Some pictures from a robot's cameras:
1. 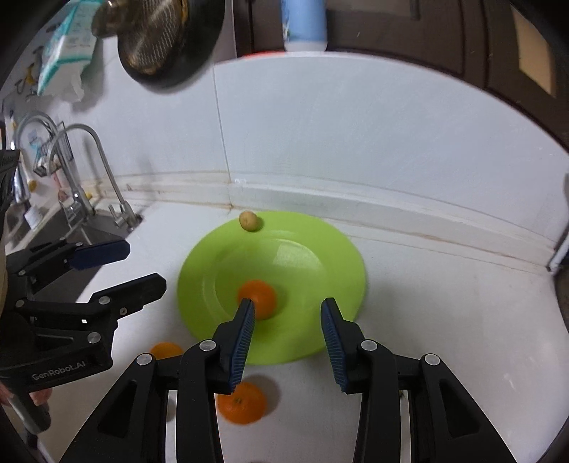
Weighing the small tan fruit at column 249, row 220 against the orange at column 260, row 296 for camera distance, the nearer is the orange.
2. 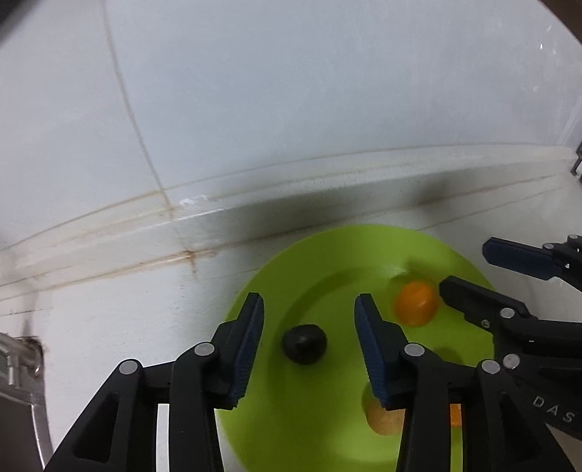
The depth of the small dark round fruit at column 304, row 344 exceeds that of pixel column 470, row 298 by 41 mm.
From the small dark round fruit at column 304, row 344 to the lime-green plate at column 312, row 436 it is 62 mm.
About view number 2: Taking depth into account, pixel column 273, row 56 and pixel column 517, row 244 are 182 mm apart.
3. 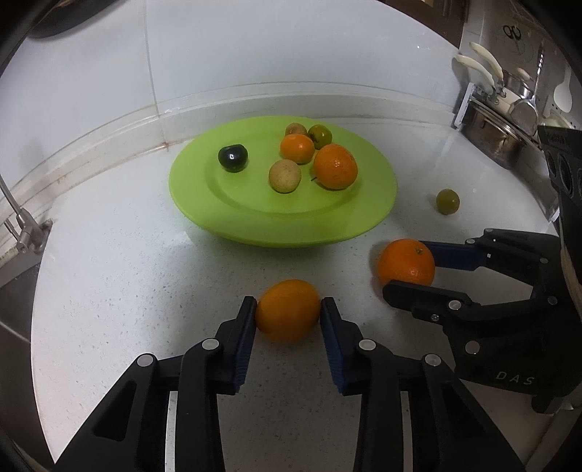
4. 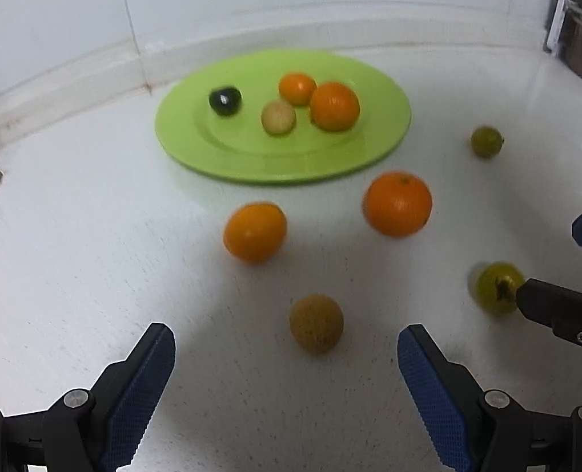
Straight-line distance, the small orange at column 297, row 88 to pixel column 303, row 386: 236 mm.
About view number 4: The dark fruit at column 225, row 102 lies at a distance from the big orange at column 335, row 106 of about 95 mm.
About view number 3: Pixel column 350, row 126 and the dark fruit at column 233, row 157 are 218 mm apart.
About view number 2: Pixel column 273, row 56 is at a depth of 121 mm.
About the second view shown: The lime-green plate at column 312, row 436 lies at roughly 128 mm from the camera.
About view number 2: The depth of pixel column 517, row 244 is 118 mm.
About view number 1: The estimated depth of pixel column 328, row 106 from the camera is 235 mm.
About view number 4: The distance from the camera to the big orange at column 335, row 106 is 250 mm.
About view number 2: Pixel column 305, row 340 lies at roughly 150 mm from the camera.
